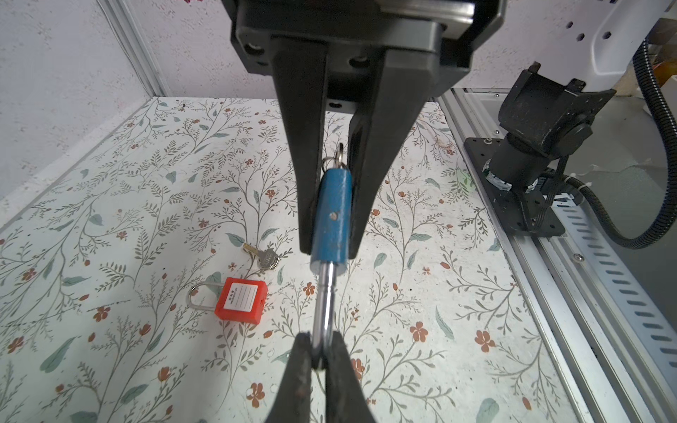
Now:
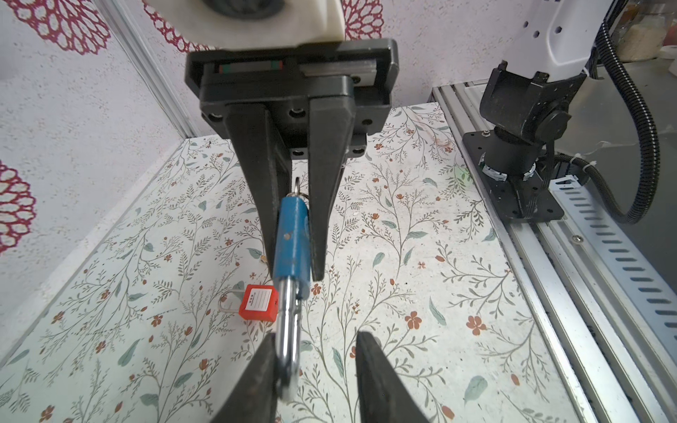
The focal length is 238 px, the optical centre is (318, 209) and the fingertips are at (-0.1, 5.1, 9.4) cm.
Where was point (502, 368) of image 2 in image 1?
[513, 390]
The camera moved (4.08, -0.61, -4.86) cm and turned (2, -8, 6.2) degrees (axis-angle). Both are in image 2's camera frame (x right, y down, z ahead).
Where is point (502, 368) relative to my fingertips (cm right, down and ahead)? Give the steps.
Match in image 1: (513, 390)
Lens distortion: small
With the camera's turn undone = (513, 390) rotated by (-2, 8, -6.2) degrees = (607, 404)
Disparity in x = 607 - 502 = 105 px
Pixels from centre = 607 - 318 = 289 px
Depth = (focal length * move right - pixels from centre * move ahead) / disparity = (238 * 4.08 - 289 * (-4.86)) / 105 = (971.04 - (-1404.54)) / 105 = 2375.58 / 105 = 22.6 cm
Right of the camera ~ 17.7 cm
Down from the camera ~ 14.2 cm
Offset = (right, down, depth) - fingertips = (17.7, 14.2, 22.6) - (-0.1, 5.1, 9.4) = (17.8, 9.1, 13.2) cm
Between the fingers? no
